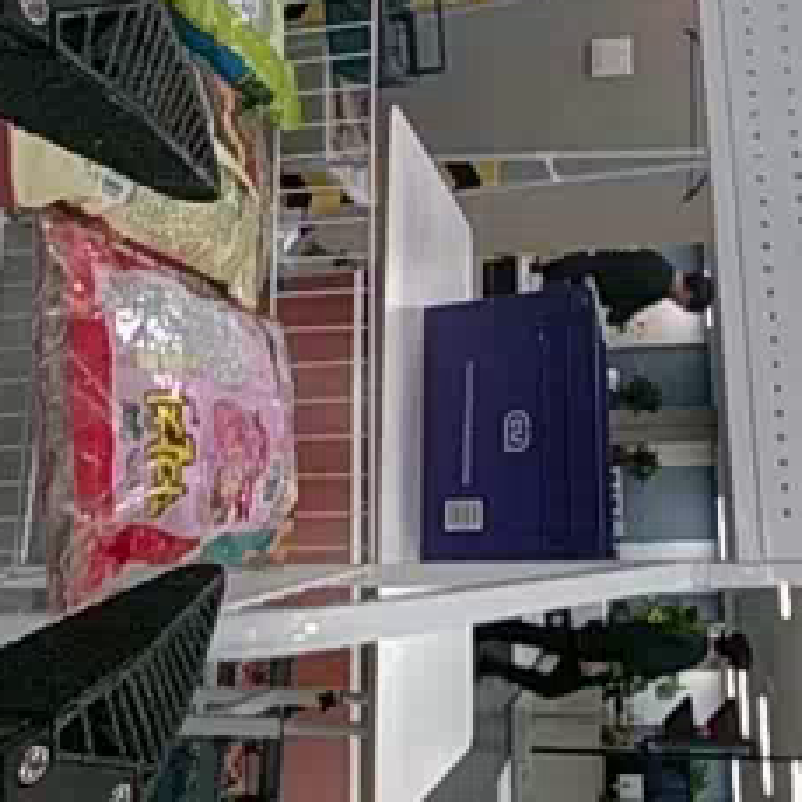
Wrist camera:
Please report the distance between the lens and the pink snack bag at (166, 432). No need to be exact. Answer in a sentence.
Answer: The camera sees the pink snack bag at (166, 432) at a depth of 365 millimetres.
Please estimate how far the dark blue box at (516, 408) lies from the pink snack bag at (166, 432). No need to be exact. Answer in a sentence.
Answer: Measured in 3D, the distance from the dark blue box at (516, 408) to the pink snack bag at (166, 432) is 1018 millimetres.
